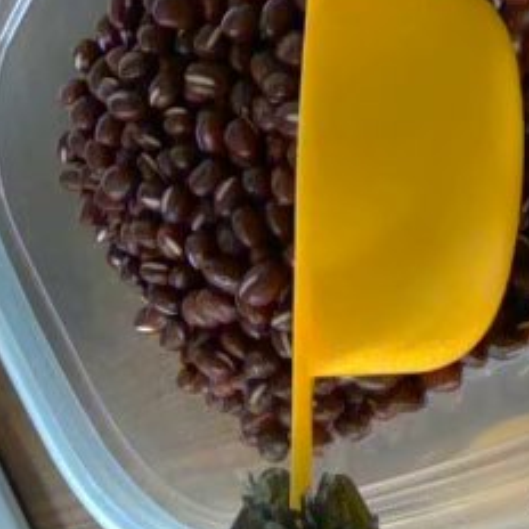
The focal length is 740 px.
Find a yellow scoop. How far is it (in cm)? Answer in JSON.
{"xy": [407, 197], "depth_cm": 9.7}
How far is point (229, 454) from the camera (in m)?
0.231
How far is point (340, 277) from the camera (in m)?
0.096
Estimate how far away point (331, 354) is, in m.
0.098
